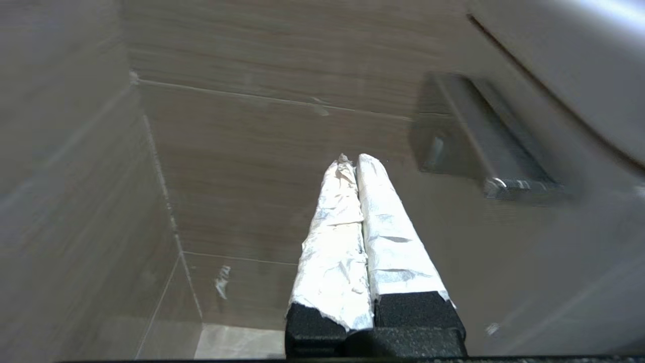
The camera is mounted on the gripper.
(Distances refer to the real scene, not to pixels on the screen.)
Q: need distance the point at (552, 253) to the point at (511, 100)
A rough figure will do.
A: 67mm
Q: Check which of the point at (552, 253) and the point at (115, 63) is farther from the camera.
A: the point at (115, 63)
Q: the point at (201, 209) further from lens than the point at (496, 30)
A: yes
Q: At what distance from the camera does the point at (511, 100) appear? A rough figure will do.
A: 142mm
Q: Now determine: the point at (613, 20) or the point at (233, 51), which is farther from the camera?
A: the point at (233, 51)
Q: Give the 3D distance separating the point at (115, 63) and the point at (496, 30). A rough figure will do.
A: 302mm
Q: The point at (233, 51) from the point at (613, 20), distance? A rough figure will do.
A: 282mm
